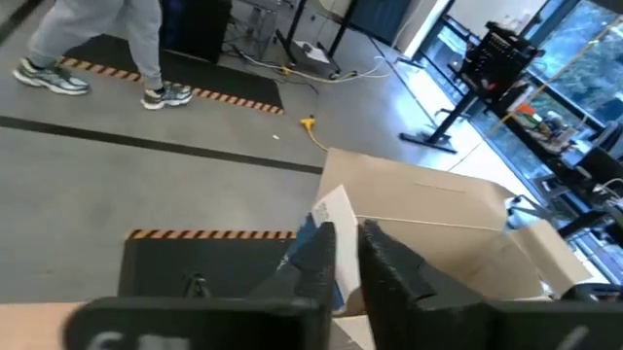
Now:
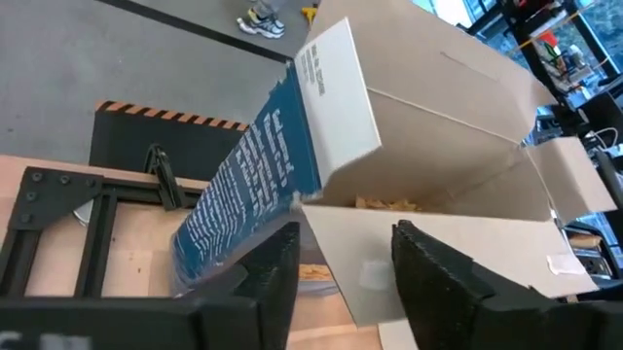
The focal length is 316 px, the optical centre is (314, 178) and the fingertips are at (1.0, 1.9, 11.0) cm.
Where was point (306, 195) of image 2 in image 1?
[335, 310]
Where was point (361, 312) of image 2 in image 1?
out of view
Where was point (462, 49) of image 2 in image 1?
[431, 178]
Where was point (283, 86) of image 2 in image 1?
[305, 228]
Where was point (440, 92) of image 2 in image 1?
[421, 204]
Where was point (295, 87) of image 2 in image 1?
[314, 230]
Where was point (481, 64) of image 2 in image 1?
[449, 184]
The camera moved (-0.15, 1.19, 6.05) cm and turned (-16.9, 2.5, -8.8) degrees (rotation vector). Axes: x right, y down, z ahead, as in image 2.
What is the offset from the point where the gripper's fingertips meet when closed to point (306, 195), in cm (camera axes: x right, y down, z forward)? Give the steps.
Same point in image 1: (335, 310)
Lens distortion: small, but there's too little parallax to triangulate reliably
Depth by eye ~ 11.1 cm
Right of the camera = (x - centre x) * depth / focal length = (306 - 314) * 11.1 / 316 = -0.3 cm
Down from the camera = (y - centre y) * depth / focal length = (195 - 178) * 11.1 / 316 = 0.6 cm
Offset = (right, down, depth) - fingertips = (-0.3, 0.6, 11.1) - (1.0, 1.9, 11.0) = (-1.3, -1.3, 0.1) cm
Is that point where the fingertips would close? maybe
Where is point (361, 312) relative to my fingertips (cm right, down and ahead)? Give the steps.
Same point in image 1: out of view, so can't triangulate
Depth by eye ~ 9.9 cm
Right of the camera = (x - centre x) * depth / focal length = (361 - 314) * 9.9 / 316 = 1.5 cm
Down from the camera = (y - centre y) * depth / focal length = (312 - 178) * 9.9 / 316 = 4.2 cm
Offset = (right, down, depth) - fingertips = (1.5, 4.2, 9.9) - (1.0, 1.9, 11.0) = (0.5, 2.3, -1.1) cm
Is that point where the fingertips would close? no
